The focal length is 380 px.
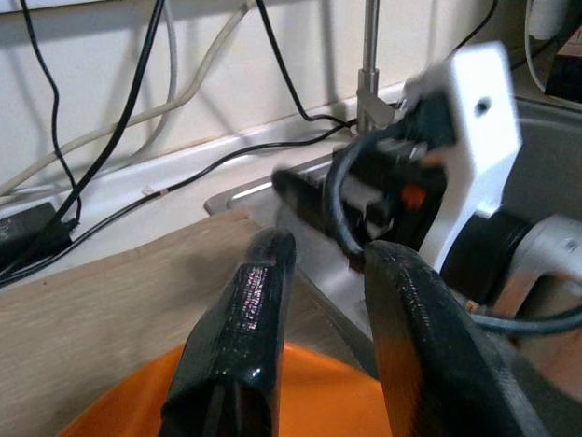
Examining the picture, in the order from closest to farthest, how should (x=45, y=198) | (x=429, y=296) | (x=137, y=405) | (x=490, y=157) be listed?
(x=429, y=296) < (x=490, y=157) < (x=137, y=405) < (x=45, y=198)

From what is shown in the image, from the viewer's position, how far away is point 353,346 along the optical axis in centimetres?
25.9

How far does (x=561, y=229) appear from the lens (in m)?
0.162

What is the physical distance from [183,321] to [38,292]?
14.2cm

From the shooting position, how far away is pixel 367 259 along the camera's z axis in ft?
0.325

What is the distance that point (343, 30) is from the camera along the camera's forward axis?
516 millimetres

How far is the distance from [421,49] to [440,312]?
0.638 meters

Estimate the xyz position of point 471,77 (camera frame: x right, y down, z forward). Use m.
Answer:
(0.069, -0.054, 0.143)

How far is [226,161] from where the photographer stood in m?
0.494

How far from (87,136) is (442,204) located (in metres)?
0.337

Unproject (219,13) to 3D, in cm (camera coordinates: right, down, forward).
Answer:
(-7.9, -22.6, 41.6)

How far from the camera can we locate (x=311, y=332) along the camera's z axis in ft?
0.885

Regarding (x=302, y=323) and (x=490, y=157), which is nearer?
(x=490, y=157)

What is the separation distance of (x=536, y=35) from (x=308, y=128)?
41.0 centimetres

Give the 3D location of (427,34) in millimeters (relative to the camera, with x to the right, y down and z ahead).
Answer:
(218, -293, 595)

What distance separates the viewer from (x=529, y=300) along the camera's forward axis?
16.8 cm

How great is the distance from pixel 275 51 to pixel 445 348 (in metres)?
0.375

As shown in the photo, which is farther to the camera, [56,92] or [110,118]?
[110,118]

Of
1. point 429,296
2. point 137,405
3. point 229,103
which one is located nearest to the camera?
point 429,296

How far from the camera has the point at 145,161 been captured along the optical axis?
45.3 centimetres

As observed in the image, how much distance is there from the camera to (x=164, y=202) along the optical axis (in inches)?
17.36

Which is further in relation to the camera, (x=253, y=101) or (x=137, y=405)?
(x=253, y=101)

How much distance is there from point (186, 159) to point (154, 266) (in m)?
0.174
